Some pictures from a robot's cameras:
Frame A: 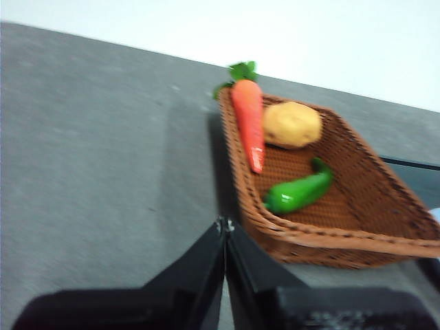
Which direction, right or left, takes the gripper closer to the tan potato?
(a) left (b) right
b
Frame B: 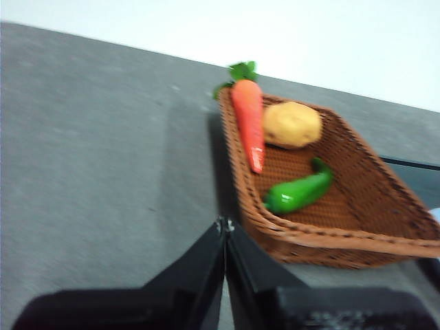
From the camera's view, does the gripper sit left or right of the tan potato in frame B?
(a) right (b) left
b
